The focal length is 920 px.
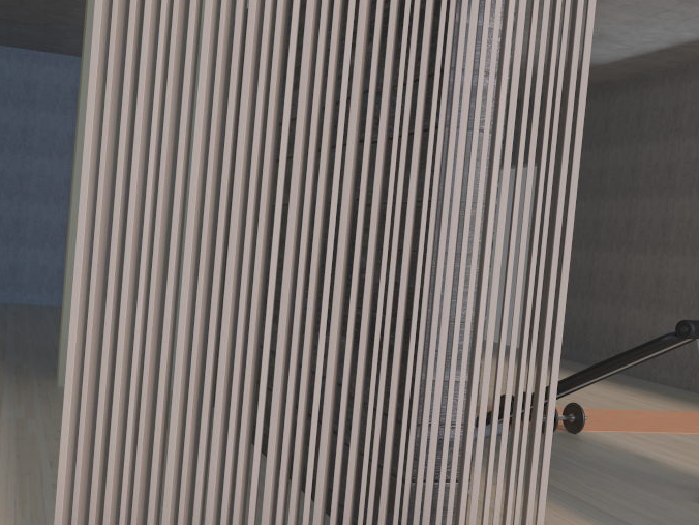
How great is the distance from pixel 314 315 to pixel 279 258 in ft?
6.64

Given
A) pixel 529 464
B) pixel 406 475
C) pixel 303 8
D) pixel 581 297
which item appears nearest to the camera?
pixel 406 475

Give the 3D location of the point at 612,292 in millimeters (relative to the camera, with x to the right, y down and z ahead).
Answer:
(2482, 285, 8711)

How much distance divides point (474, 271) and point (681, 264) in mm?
6350

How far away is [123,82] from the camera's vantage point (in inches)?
71.2

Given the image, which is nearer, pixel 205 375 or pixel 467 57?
pixel 205 375

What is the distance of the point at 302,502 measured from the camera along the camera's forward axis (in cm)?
327

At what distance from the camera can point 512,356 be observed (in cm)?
209

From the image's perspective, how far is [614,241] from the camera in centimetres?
875

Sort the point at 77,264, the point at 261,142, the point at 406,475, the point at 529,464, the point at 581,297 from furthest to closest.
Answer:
the point at 581,297, the point at 529,464, the point at 406,475, the point at 261,142, the point at 77,264

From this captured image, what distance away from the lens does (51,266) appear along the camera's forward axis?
10.1 m

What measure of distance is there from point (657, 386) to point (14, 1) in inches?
250

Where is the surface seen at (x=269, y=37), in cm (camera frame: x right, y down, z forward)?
(-16, -46, 187)

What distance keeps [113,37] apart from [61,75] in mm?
8894

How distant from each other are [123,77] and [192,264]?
0.39m

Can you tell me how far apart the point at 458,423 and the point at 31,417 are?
2.83 m

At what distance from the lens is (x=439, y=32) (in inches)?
78.3

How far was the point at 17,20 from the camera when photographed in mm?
8531

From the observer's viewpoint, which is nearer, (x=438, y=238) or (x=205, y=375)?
(x=205, y=375)

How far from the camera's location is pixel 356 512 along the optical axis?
2903 millimetres

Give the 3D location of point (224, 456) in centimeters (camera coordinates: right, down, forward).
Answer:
(-26, 41, 191)

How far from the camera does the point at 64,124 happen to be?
397 inches

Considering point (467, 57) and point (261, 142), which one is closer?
point (261, 142)
